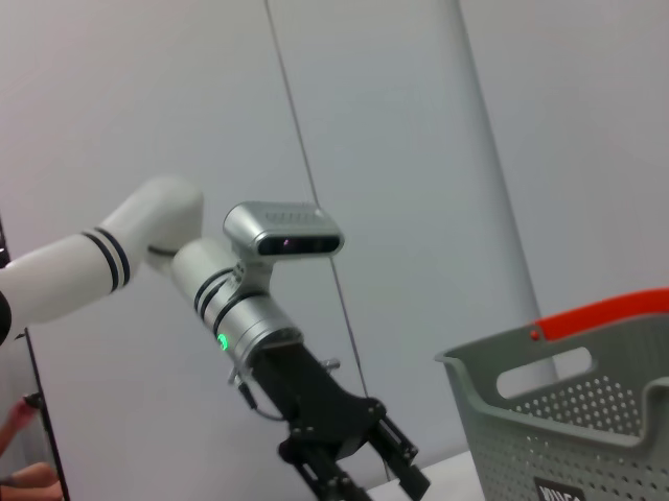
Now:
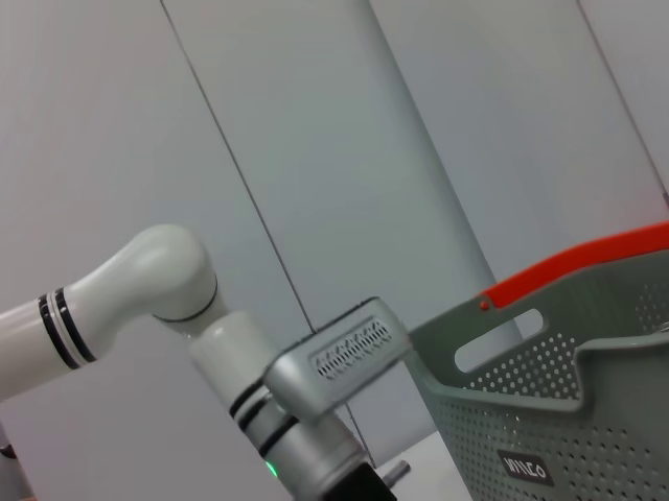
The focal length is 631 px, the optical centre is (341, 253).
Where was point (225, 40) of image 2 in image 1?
[316, 35]
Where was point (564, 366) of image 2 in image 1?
[605, 410]
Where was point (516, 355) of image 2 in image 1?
[560, 390]
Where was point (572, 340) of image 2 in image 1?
[617, 385]
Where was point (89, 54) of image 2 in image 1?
[185, 28]
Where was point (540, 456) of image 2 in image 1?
[582, 489]
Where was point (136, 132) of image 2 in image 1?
[216, 109]
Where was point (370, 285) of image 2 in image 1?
[415, 297]
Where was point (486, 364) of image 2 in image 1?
[527, 394]
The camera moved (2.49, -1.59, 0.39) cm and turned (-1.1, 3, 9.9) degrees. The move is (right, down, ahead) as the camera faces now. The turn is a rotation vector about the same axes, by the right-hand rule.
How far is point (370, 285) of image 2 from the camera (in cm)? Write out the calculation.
Match in image 1: (415, 297)
Lens distortion: small
With the camera's turn undone = (415, 297) rotated by (1.1, -3, -9.9) degrees = (387, 274)
Disparity in x = 387 - 370 = 17 px
Pixels from centre = 387 - 341 = 46 px
Depth = (focal length × move right - pixels from centre × move ahead) / disparity = (631 × 2.49 - 46 × 0.39) / 17 = (1571.19 - 17.94) / 17 = 1553.25 / 17 = 91.4 cm
